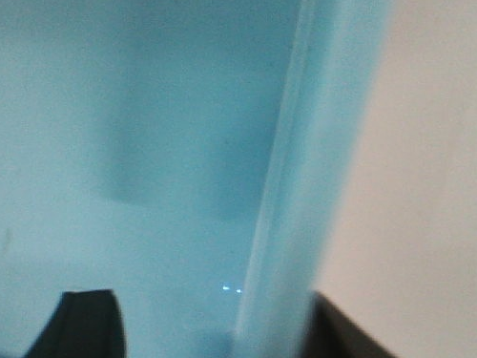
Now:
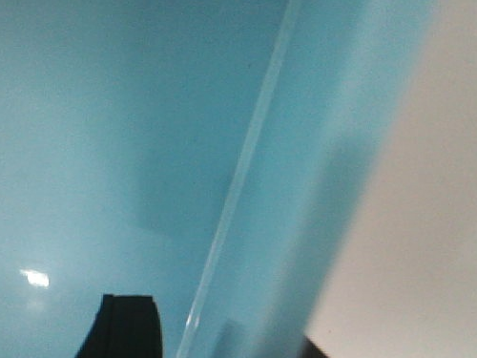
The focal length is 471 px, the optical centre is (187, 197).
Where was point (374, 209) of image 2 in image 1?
[353, 238]
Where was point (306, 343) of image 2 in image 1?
on the gripper
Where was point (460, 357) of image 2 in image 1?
out of view
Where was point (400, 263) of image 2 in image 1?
[383, 299]
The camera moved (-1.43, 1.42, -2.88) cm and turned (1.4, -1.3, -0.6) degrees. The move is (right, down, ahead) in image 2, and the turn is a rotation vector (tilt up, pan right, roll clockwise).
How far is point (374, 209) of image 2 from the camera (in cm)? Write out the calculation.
In image 1: (353, 238)
Lens distortion: small
With the camera's turn undone = (353, 238) rotated by (-1.4, 1.3, 0.6) degrees = (365, 252)
Shift in y = 252 − 209 = 43 px
Pixels from centre = 252 − 197 = 55 px
Depth = (focal length × move down − pixels from centre × move ahead) ÷ shift = (471 × 1.42 − 55 × (-2.88)) ÷ 43 = (668.82 − (-158.4)) ÷ 43 = 827.22 ÷ 43 = 19.2 cm
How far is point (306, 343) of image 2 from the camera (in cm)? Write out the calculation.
In image 1: it moves with the camera, so can't triangulate
Depth ≈ 8.6 cm
